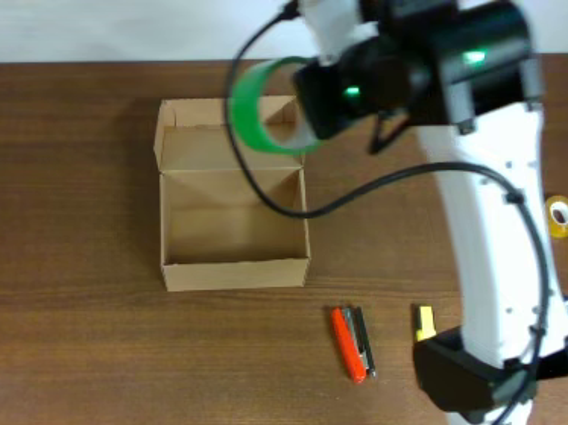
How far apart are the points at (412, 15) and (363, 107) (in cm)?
10.4
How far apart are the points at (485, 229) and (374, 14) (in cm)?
17.5
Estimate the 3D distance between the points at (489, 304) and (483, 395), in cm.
6.7
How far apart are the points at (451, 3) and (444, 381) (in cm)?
28.8
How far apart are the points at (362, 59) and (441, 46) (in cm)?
12.5
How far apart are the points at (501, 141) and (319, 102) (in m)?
0.19
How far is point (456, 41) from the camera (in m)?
0.43
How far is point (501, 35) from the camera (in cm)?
43.1
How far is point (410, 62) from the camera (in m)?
0.44
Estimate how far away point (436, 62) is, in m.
0.43
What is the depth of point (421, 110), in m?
0.47
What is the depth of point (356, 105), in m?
0.58
